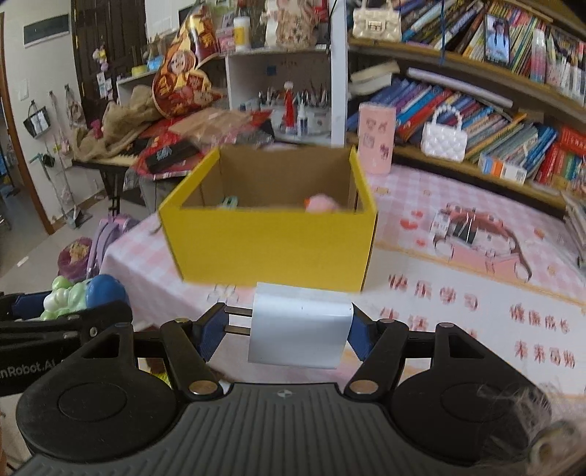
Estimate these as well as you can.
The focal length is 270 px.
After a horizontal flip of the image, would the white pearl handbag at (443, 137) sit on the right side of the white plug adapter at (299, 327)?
no
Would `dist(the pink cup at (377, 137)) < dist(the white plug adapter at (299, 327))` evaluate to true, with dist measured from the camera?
no
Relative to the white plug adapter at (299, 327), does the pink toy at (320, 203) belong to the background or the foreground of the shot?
the background
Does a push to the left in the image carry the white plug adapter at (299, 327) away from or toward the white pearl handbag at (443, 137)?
away from
